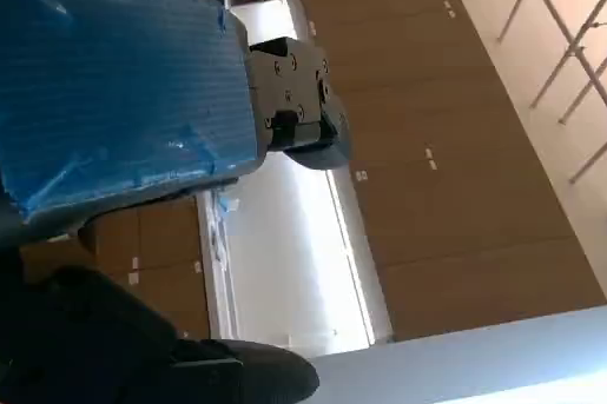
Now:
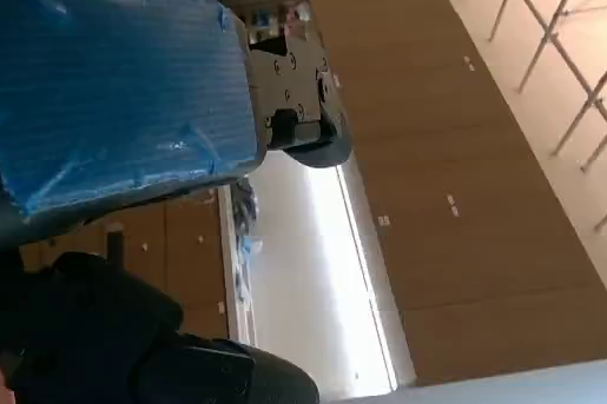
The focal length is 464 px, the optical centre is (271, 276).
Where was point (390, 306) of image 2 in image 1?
[368, 263]
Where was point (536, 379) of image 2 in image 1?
[509, 331]
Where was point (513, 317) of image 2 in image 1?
[488, 271]
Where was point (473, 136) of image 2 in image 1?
[452, 87]
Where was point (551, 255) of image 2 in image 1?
[526, 208]
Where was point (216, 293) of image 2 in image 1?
[191, 252]
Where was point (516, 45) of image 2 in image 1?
out of view
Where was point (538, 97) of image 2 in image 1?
[518, 46]
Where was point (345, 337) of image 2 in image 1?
[324, 294]
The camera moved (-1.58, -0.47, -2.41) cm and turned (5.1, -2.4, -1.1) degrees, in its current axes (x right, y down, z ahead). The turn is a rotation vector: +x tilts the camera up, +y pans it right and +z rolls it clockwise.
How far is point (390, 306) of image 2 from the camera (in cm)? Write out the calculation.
In image 1: (368, 263)
Lens distortion: small
With the camera's turn undone = (368, 263) rotated by (-5.1, 2.4, 1.1) degrees = (389, 306)
Shift in x = 389 - 390 = -1 px, too small to triangulate
Depth ≈ 200.5 cm
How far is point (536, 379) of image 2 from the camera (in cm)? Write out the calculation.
In image 1: (509, 331)
Lens distortion: small
With the camera's turn undone = (509, 331) rotated by (-5.1, 2.4, 1.1) degrees = (536, 380)
Shift in y = 380 - 379 = 1 px, too small to triangulate
Depth ≈ 104.0 cm
